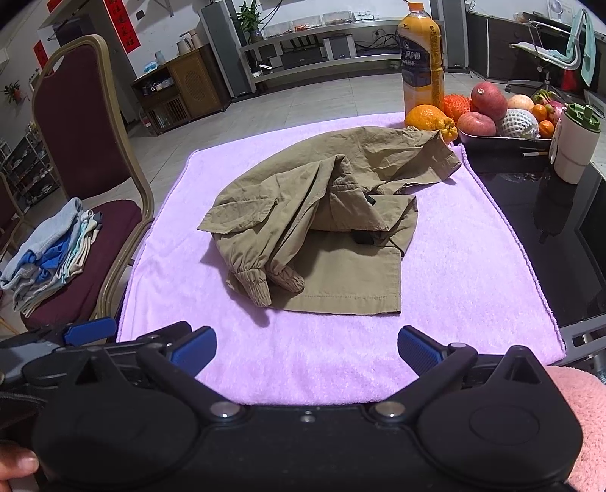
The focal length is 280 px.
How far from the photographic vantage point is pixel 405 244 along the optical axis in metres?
0.353

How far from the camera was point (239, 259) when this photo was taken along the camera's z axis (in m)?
0.335

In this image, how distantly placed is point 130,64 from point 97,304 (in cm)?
283.1

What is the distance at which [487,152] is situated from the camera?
1.472 feet

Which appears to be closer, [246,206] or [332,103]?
[246,206]

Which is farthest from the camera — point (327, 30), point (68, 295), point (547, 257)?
point (327, 30)

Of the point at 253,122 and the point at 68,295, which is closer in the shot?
the point at 68,295

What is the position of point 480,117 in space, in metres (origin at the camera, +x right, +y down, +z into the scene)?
(0.345, -0.292, 0.433)

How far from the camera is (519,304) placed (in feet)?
0.902

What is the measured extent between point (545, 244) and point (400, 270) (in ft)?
0.798

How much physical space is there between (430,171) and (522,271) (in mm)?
234

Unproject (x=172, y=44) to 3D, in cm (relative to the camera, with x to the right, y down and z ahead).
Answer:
(-121.3, -195.2, 172.9)

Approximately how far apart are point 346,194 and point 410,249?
11.8 cm

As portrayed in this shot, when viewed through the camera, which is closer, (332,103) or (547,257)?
(547,257)

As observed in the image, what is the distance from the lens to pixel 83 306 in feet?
1.311

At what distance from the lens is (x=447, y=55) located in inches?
63.68

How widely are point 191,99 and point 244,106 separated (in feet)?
1.569

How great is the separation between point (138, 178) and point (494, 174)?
2.503ft

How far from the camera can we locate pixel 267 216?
337 millimetres

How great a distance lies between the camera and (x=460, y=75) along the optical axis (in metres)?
1.675

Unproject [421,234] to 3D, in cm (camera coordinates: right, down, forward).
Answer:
(15.9, -4.0, 37.4)

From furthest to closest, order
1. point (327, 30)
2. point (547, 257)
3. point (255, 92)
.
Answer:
point (255, 92) → point (327, 30) → point (547, 257)

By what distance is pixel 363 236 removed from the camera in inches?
14.32
